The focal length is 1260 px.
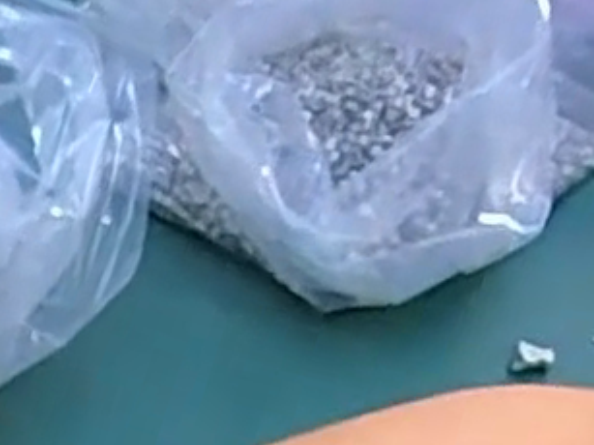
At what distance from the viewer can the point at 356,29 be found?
2.279 ft

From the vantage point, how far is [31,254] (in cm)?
44.9

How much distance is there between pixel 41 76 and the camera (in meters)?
0.469

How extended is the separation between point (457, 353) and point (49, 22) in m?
0.229

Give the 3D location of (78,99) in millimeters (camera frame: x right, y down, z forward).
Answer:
(-83, -47, 475)

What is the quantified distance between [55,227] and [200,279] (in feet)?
0.575

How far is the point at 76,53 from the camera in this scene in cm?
49.6

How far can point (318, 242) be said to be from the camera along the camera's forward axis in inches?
21.51

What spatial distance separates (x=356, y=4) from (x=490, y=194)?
0.519 feet

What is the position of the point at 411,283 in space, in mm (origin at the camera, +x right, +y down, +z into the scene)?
(48, 27, 561)

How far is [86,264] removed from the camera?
49.4cm

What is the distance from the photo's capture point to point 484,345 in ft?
1.880

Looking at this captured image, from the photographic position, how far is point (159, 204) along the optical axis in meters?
0.648

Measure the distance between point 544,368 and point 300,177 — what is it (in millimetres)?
135

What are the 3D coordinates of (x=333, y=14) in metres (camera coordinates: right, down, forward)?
(0.018, -0.109, 0.679)

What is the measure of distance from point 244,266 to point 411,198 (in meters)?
0.093

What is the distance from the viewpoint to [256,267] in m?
0.616
